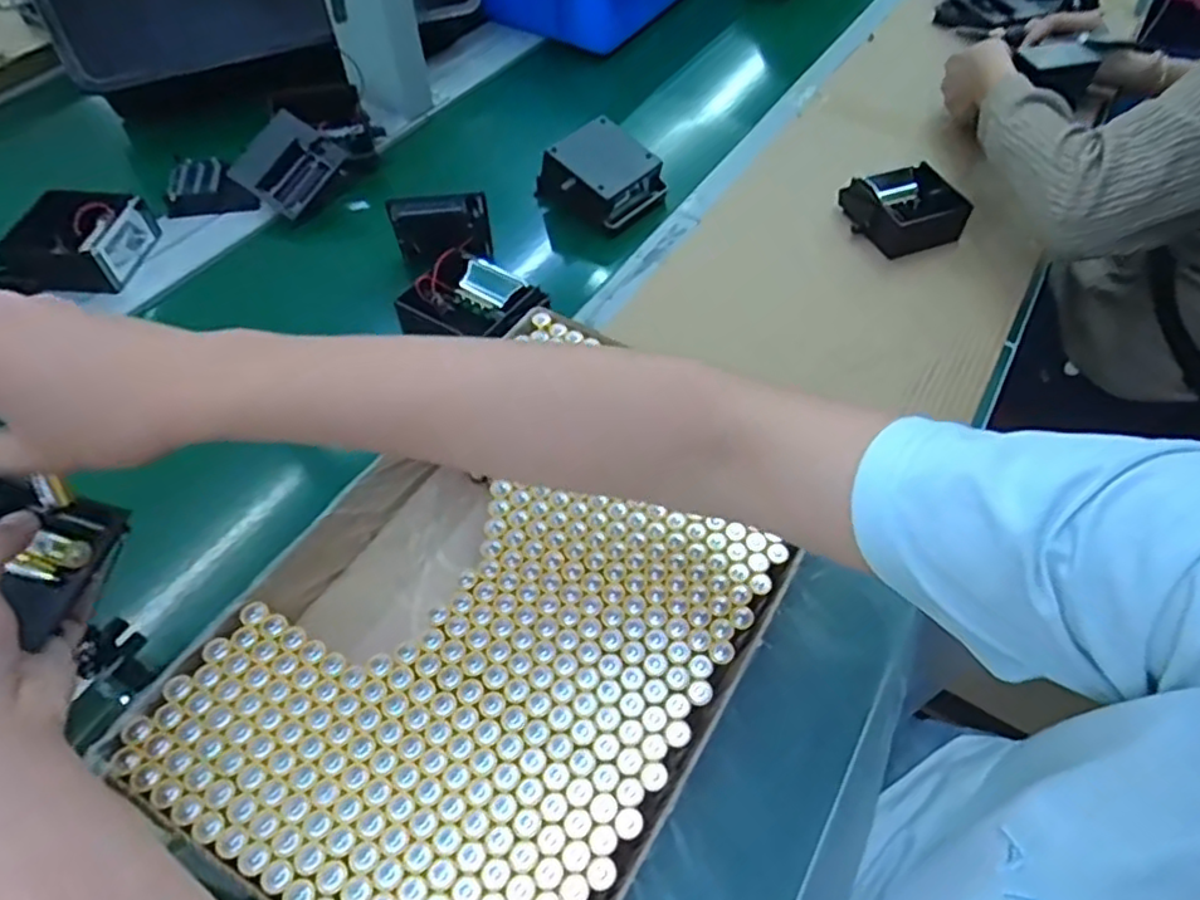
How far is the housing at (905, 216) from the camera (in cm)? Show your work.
Endpoints: (851, 230), (966, 198)
Actual size ≈ 11.1 cm
Size in the image = √((966 - 851)² + (230 - 198)²) = 119 px
Focal length ≈ 750 px
Distance from the camera = focal length · actual size / size in the image = 750 · 11.1 / 119 = 70.0 cm
